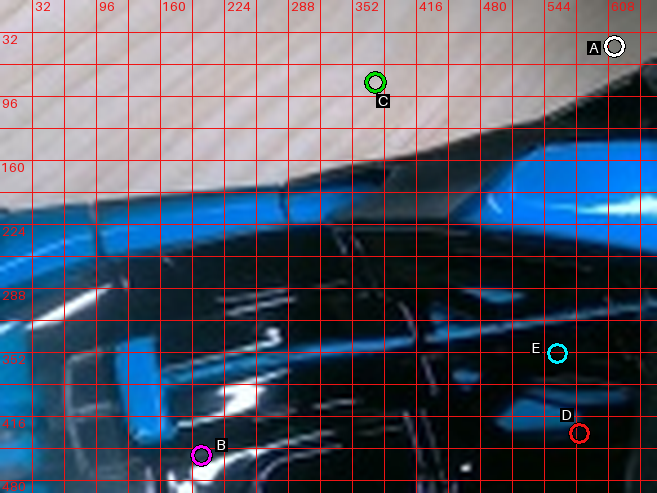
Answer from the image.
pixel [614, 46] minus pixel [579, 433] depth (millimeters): 83
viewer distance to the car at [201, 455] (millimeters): 91
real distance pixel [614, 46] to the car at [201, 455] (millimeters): 130
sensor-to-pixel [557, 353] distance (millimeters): 111
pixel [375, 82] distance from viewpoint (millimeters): 173
